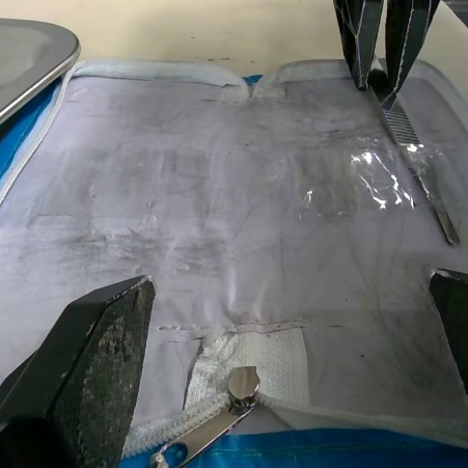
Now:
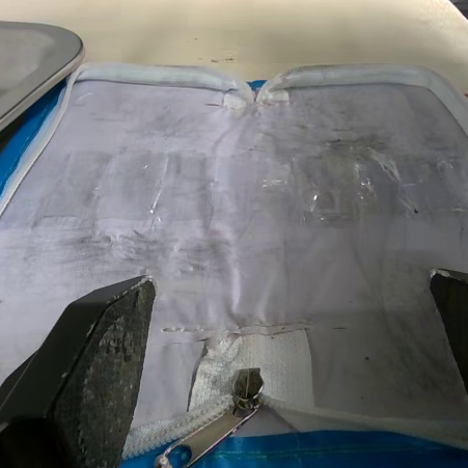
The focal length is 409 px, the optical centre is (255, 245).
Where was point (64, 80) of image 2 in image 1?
[61, 76]
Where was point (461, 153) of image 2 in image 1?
[459, 146]
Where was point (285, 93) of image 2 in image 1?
[282, 88]
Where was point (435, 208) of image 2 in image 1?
[432, 202]
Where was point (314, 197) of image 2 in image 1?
[310, 192]
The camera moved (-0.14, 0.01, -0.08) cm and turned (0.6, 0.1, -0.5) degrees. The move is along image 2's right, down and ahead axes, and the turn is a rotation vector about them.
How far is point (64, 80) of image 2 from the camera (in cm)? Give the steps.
In image 1: (61, 76)
Lens distortion: small
Corrected for the turn = (61, 76) rotated by (-0.6, -0.1, 0.5) degrees = (62, 79)
Parallax in x = 62 − 64 = -2 px, too small to triangulate
Depth ≈ 20.1 cm
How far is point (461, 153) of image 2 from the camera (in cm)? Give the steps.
In image 1: (459, 146)
Lens distortion: small
Corrected for the turn = (459, 146) rotated by (-0.6, -0.1, 0.5) degrees = (458, 152)
Parallax in x = 458 − 461 = -3 px, too small to triangulate
Depth ≈ 15.0 cm
